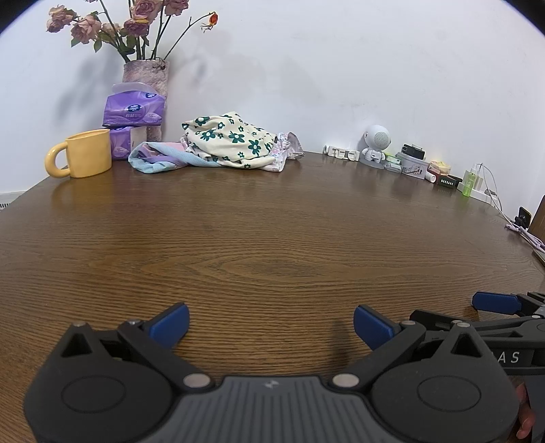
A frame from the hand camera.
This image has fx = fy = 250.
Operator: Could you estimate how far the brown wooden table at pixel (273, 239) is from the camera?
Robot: 0.257 m
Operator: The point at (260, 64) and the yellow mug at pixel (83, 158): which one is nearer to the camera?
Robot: the yellow mug at pixel (83, 158)
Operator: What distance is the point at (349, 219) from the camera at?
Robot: 0.327 m
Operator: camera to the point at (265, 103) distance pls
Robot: 0.639 m
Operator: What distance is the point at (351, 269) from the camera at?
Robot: 0.229 m
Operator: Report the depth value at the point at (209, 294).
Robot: 0.179 m
